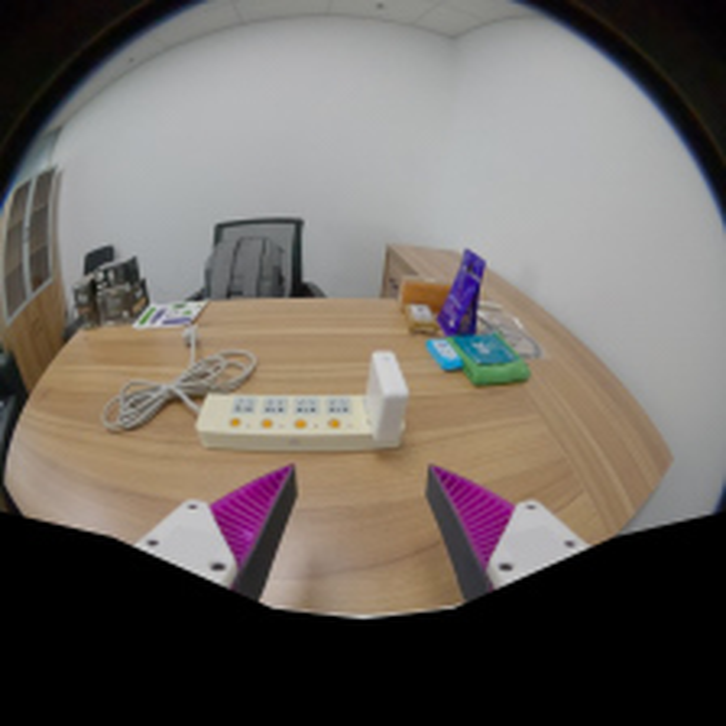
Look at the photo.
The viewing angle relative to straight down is 55 degrees.
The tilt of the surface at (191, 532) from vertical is 56 degrees.
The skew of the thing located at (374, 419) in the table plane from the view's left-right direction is 4 degrees.
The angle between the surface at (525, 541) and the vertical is 53 degrees.
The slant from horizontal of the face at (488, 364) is 6 degrees.
